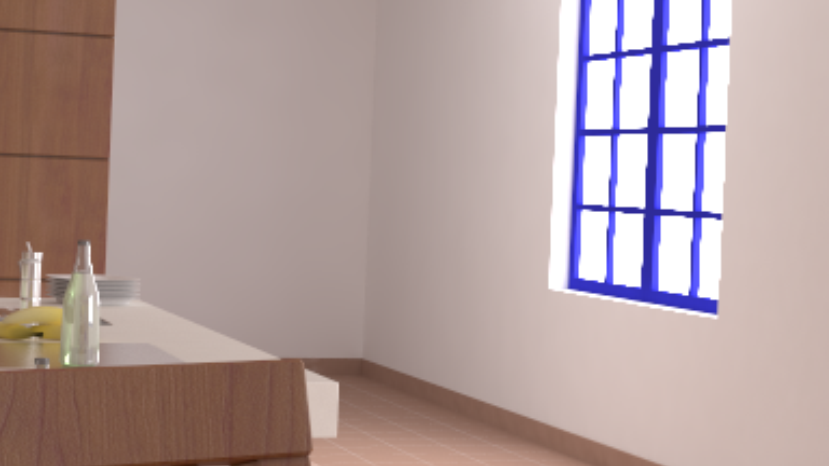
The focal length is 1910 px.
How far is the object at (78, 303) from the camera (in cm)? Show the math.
Opposite edges: (80, 241), (80, 365)
Physical span ~ 22.9 cm
Span in the image = 365 - 241 = 124 px
Distance = focal length * physical span / span in the image = 1910 * 22.9 / 124 = 352.7 cm
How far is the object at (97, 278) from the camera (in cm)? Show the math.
Opposite edges: (46, 281), (139, 280)
Physical span ~ 25.4 cm
Span in the image = sqrt((139 - 46)**2 + (281 - 280)**2) = 93 px
Distance = focal length * physical span / span in the image = 1910 * 25.4 / 93 = 521.7 cm
